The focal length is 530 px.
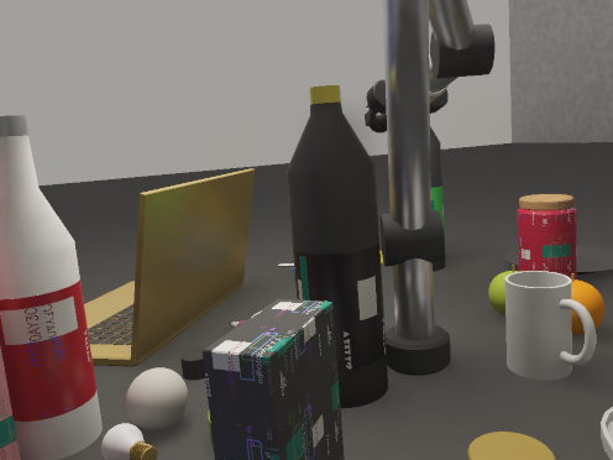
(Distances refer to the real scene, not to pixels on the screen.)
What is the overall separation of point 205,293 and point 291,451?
566 mm

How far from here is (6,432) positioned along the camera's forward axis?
1.469 ft

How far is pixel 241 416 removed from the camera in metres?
0.277

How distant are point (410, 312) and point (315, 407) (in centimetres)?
28.6

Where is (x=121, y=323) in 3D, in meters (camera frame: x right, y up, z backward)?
(-0.272, -0.138, -0.803)

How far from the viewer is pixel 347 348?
51.4 cm

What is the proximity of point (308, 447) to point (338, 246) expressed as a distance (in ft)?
0.725

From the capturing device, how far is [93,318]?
83.8 centimetres

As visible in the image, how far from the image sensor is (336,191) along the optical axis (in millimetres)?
487

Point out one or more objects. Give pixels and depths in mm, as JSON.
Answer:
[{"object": "bulb", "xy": [127, 447], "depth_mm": 451}, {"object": "bottle", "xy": [37, 307], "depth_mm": 462}, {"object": "cap", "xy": [193, 364], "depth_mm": 615}, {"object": "jar", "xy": [548, 234], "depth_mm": 765}]

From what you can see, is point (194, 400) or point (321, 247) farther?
point (194, 400)

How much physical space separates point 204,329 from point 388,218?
351 millimetres

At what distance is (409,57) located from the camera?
1.631 ft

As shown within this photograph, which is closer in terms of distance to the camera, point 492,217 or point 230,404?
point 230,404

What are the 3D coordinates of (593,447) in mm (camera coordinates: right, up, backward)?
(233, -176, -428)

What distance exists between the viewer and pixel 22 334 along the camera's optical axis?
18.19 inches

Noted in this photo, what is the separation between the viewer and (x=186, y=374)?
2.038 feet

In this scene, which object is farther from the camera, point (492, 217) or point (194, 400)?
point (492, 217)
